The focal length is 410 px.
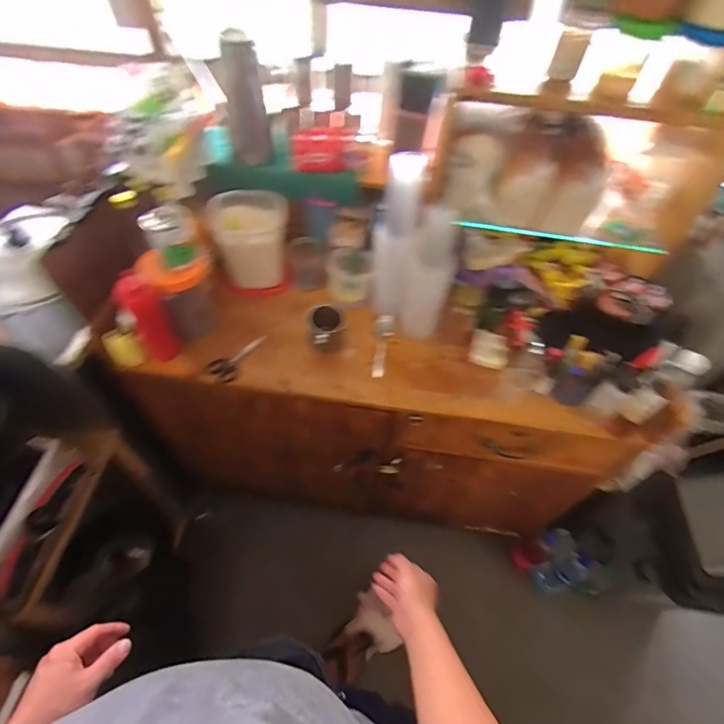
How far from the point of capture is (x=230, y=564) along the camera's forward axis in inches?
41.10

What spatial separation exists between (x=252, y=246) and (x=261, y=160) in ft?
0.865

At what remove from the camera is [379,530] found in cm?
132.2

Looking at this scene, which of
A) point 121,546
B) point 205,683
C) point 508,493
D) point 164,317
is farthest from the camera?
point 121,546

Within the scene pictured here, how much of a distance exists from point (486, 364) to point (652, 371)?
0.993ft

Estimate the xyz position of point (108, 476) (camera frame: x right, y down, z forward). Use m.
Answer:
(-0.706, 0.318, 1.149)

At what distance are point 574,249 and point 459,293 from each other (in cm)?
30.7

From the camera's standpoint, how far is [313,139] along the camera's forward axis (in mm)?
955

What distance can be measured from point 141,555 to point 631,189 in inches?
64.10

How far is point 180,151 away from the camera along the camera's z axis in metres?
0.841

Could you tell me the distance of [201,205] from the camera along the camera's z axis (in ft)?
3.187

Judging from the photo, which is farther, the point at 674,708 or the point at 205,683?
the point at 674,708

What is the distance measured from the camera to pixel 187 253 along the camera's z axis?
0.823m

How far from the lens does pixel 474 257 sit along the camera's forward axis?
97.5 centimetres

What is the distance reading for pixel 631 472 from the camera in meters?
0.919

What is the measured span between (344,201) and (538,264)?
506 millimetres

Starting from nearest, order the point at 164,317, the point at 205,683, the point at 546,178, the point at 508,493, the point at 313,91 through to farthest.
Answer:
1. the point at 205,683
2. the point at 546,178
3. the point at 164,317
4. the point at 313,91
5. the point at 508,493

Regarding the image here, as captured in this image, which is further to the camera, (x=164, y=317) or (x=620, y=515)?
(x=620, y=515)

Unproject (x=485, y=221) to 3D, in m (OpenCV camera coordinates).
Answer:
(0.240, -0.273, 0.801)

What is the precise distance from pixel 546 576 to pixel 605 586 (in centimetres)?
16.3

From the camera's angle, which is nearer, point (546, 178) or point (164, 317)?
point (546, 178)

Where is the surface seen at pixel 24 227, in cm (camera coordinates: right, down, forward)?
(-82.4, -33.0, 100.8)

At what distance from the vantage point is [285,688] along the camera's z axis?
394mm
